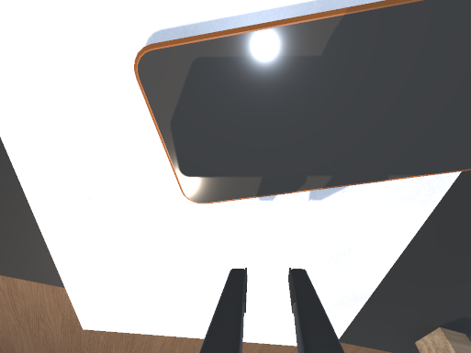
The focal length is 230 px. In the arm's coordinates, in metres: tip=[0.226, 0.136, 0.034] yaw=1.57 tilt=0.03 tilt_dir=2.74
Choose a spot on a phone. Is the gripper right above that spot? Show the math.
Phone: pixel (337, 95)
Spot straight below the gripper: (265, 223)
Offset right in the picture ≈ 0.027 m
Offset up in the picture ≈ 0.074 m
Picture right, in the arm's axes = (cos(yaw), sin(yaw)) = (cos(1.57), sin(1.57)) = (0.001, 1.000)
Picture up, in the arm's axes = (-sin(yaw), cos(yaw)) = (-1.000, 0.001)
Move = offset right · picture right + offset up · picture up = 0.027 · (0.001, 1.000) + 0.074 · (-1.000, 0.001) = (-0.074, 0.027) m
Goal = tip + move = (0.226, 0.136) + (-0.074, 0.027) = (0.152, 0.163) m
Length of the move = √((-0.074)² + 0.027²) = 0.079 m
Lined up (within 0.02 m)? 0.079 ≥ 0.02, so no
